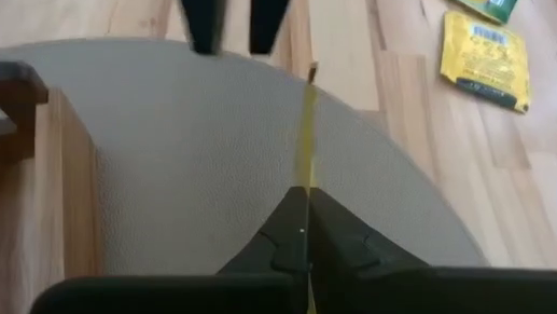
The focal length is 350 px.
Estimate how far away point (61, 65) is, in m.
0.190
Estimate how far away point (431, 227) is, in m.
0.183
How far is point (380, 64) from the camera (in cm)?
23.3
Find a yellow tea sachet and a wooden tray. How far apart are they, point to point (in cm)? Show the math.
Yellow tea sachet: at (485, 54), depth ~ 24.8 cm
Wooden tray: at (15, 215), depth ~ 14.5 cm
Difference across the image ~ 27.7 cm
Depth difference = 24.8 - 14.5 = 10.3 cm
Straight-line distance = sqrt(difference across the image**2 + depth difference**2) = sqrt(27.7**2 + 10.3**2) = 29.6 cm
